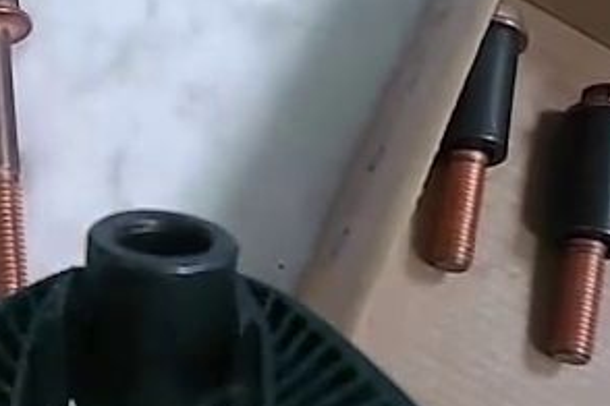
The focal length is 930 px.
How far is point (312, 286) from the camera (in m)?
0.214
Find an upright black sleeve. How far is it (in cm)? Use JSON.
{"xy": [158, 384], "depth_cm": 11.9}
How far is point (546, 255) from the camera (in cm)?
24.6
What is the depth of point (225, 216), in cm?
23.1
